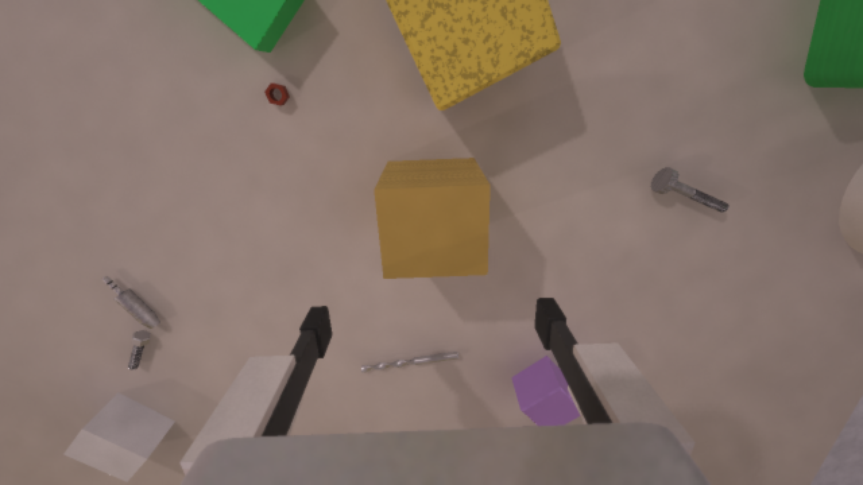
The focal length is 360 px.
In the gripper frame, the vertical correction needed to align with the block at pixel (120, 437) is 13.2 centimetres down.
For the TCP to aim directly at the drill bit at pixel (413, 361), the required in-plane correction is 1.2 centimetres left and 8.5 centimetres down.
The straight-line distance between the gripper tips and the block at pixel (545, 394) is 12.5 centimetres.
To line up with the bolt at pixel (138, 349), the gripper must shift left.
